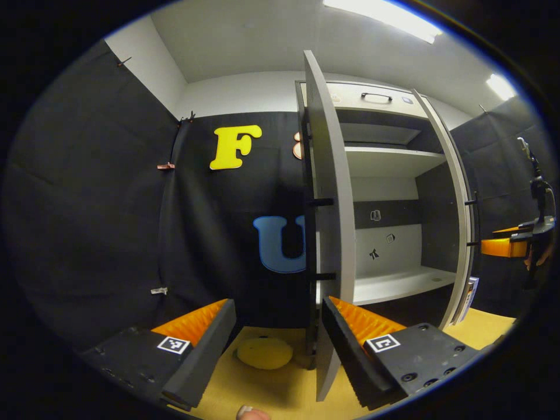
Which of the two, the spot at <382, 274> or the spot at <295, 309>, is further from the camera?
spot at <295, 309>
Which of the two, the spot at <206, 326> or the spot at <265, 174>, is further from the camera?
spot at <265, 174>
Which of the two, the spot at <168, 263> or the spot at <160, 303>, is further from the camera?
spot at <168, 263>
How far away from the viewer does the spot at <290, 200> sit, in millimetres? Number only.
918
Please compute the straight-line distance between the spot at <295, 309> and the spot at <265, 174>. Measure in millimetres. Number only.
797
